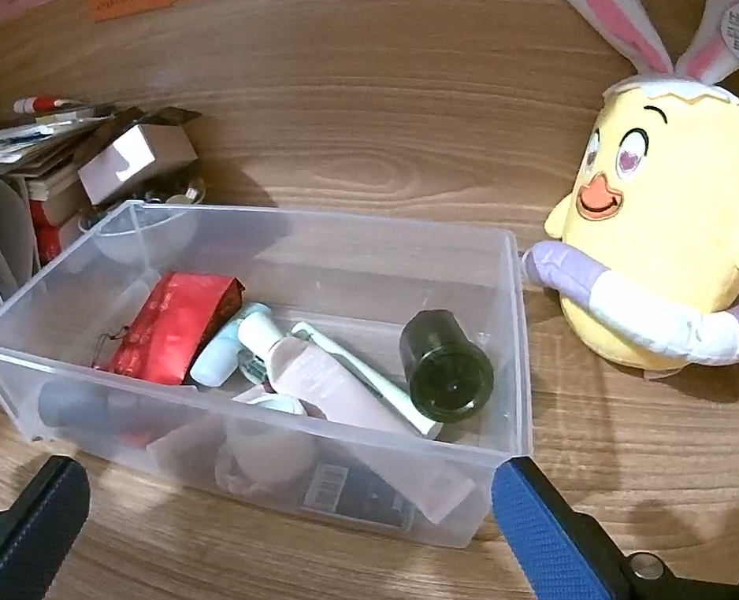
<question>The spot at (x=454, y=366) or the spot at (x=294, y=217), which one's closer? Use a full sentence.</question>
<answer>Of the spot at (x=294, y=217) and the spot at (x=454, y=366), the camera is closer to the spot at (x=454, y=366).</answer>
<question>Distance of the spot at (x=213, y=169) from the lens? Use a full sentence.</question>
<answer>From the lens, the spot at (x=213, y=169) is about 0.405 m away.</answer>
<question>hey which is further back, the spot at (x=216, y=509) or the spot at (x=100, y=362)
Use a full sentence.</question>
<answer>Of the pair the spot at (x=216, y=509) and the spot at (x=100, y=362), the one farther out is the spot at (x=100, y=362).</answer>
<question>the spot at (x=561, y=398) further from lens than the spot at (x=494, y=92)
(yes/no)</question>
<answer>no</answer>
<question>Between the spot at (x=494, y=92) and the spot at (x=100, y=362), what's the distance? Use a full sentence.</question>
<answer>Going straight from the spot at (x=494, y=92) to the spot at (x=100, y=362) covers 0.337 m.</answer>
